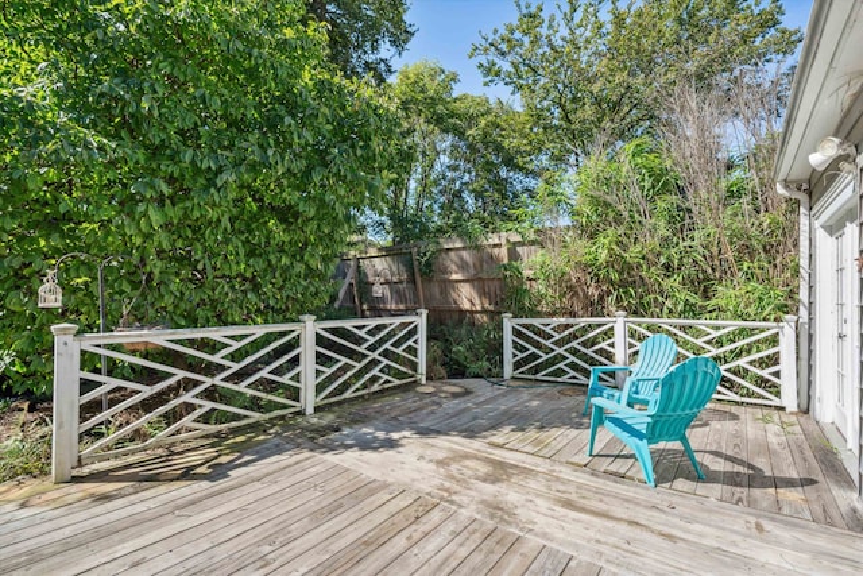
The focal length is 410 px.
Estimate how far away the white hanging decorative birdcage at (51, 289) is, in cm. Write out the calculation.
Opposite edges: (49, 270), (50, 308)
Real size ≈ 25.0 cm
Size in the image = √((50 − 49)² + (308 − 270)²) = 38 px
Depth = focal length × real size / size in the image = 410 × 25.0 / 38 = 269.7 cm
